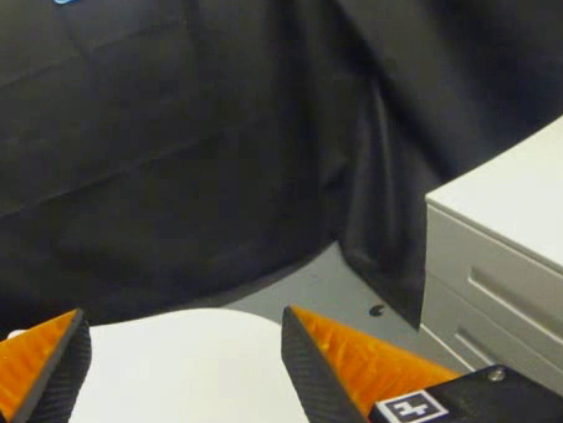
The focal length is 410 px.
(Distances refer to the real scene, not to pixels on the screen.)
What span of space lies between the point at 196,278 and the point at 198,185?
13.61 inches

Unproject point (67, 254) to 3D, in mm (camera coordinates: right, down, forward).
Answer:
(-598, 161, 1049)

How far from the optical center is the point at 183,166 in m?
1.11

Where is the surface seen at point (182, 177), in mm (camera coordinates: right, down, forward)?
(-280, -109, 1123)

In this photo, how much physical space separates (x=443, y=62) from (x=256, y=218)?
75.3 centimetres

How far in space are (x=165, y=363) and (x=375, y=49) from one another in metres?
0.96

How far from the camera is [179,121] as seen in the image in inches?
42.17

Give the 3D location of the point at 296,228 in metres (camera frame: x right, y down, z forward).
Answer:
(0.052, 0.066, 1.371)

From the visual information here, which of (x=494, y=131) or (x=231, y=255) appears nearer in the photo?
(x=494, y=131)

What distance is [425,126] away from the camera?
1.00m

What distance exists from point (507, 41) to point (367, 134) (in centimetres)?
55.6

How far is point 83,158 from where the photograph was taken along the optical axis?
3.254ft

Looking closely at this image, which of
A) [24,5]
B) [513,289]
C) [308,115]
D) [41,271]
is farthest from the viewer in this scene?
[308,115]

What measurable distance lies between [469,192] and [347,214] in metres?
0.94

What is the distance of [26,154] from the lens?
92.3cm

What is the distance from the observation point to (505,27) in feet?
2.36

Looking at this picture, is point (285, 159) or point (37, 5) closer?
point (37, 5)

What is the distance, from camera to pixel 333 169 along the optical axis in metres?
1.33

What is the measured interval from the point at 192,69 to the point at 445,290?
922 mm

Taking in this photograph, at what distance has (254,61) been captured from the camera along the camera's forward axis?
1.11 metres

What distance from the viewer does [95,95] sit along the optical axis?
95.8 centimetres

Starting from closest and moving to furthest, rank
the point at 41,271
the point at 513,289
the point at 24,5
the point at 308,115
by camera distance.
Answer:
the point at 513,289
the point at 24,5
the point at 41,271
the point at 308,115

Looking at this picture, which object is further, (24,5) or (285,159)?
(285,159)
